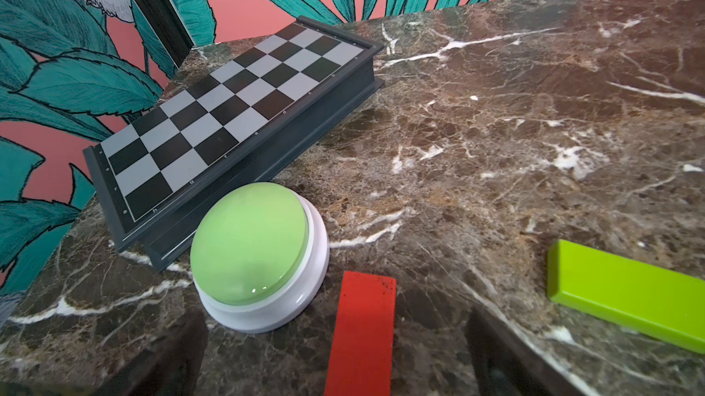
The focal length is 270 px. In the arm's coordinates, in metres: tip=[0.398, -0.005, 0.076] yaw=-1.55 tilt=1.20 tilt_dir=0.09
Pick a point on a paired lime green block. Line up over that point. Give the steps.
Paired lime green block: pixel (641, 299)
Spot straight below the gripper: (352, 349)
Offset right in the image: about 0.135 m
Offset up in the image: about 0.014 m
Image right, in the arm's axes = (cos(yaw), sin(yaw)) = (cos(-1.55), sin(-1.55)) = (0.021, -1.000)
Image up, in the arm's axes = (-sin(yaw), cos(yaw)) = (1.000, 0.021)
Move = offset right * image right + offset up * image up = 0.135 * (0.021, -1.000) + 0.014 * (1.000, 0.021) = (0.017, -0.135) m
Goal = tip + move = (0.398, -0.005) + (0.017, -0.135) = (0.415, -0.140) m
Distance to move = sqrt(0.017^2 + (-0.135)^2) = 0.136 m
Lined up already (within 0.02 m)? 0.136 >= 0.02, so no
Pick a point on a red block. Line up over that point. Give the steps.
Red block: pixel (356, 394)
Spot straight below the gripper: (352, 349)
Offset right in the image: about 0.001 m
Offset up in the image: about -0.016 m
Image right, in the arm's axes = (cos(yaw), sin(yaw)) = (cos(-1.55), sin(-1.55)) = (0.021, -1.000)
Image up, in the arm's axes = (-sin(yaw), cos(yaw)) = (1.000, 0.021)
Move = offset right * image right + offset up * image up = 0.001 * (0.021, -1.000) + (-0.016) * (1.000, 0.021) = (-0.016, -0.001) m
Goal = tip + move = (0.398, -0.005) + (-0.016, -0.001) = (0.382, -0.006) m
Distance to move = sqrt((-0.016)^2 + (-0.001)^2) = 0.016 m
Lined up already (within 0.02 m)? 0.016 < 0.02, so yes
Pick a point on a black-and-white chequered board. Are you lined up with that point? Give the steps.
Black-and-white chequered board: pixel (159, 153)
Spot straight below the gripper: (352, 349)
Offset right in the image: about -0.143 m
Offset up in the image: about 0.124 m
Image right, in the arm's axes = (cos(yaw), sin(yaw)) = (cos(-1.55), sin(-1.55)) = (0.021, -1.000)
Image up, in the arm's axes = (-sin(yaw), cos(yaw)) = (1.000, 0.021)
Move = offset right * image right + offset up * image up = -0.143 * (0.021, -1.000) + 0.124 * (1.000, 0.021) = (0.121, 0.146) m
Goal = tip + move = (0.398, -0.005) + (0.121, 0.146) = (0.519, 0.141) m
Distance to move = sqrt(0.121^2 + 0.146^2) = 0.190 m
Lined up (within 0.02 m)? 0.190 >= 0.02, so no
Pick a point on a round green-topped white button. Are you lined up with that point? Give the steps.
Round green-topped white button: pixel (249, 242)
Spot straight below the gripper: (352, 349)
Offset right in the image: about -0.055 m
Offset up in the image: about 0.048 m
Image right, in the arm's axes = (cos(yaw), sin(yaw)) = (cos(-1.55), sin(-1.55)) = (0.021, -1.000)
Image up, in the arm's axes = (-sin(yaw), cos(yaw)) = (1.000, 0.021)
Move = offset right * image right + offset up * image up = -0.055 * (0.021, -1.000) + 0.048 * (1.000, 0.021) = (0.047, 0.056) m
Goal = tip + move = (0.398, -0.005) + (0.047, 0.056) = (0.445, 0.051) m
Distance to move = sqrt(0.047^2 + 0.056^2) = 0.073 m
Lined up (within 0.02 m)? 0.073 >= 0.02, so no
